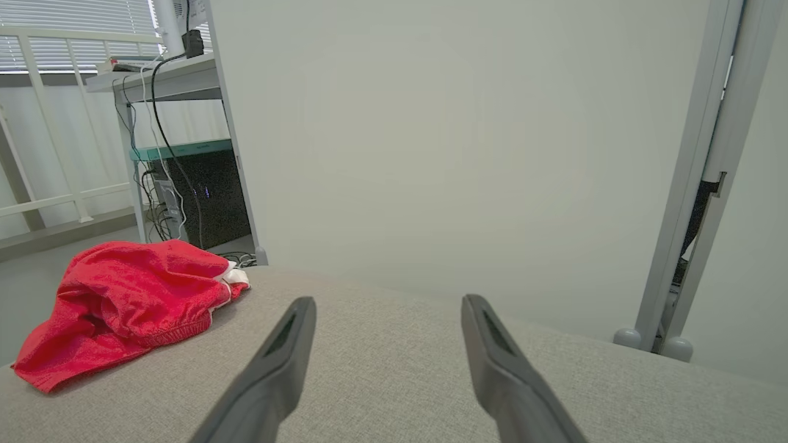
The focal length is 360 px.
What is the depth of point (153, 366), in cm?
36.2
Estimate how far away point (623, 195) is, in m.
0.538
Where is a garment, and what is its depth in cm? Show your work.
Location: (140, 290)
Opposite edges: (100, 245), (142, 354)
Apparent span = sqrt((142 - 100)^2 + (354 - 245)^2) = 117 px
True span ≈ 13.2 cm
Distance from the camera = focal length * true span / apparent span = 360 * 13.2 / 117 = 40.6 cm
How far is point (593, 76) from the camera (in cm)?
50.4
